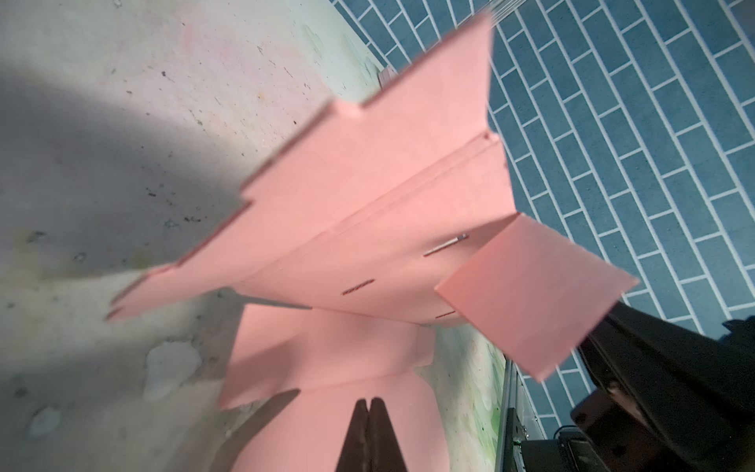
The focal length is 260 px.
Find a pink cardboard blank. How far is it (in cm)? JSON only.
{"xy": [515, 284], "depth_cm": 8.2}
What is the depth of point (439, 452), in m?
0.23
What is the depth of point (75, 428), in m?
0.08
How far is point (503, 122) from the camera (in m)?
0.65
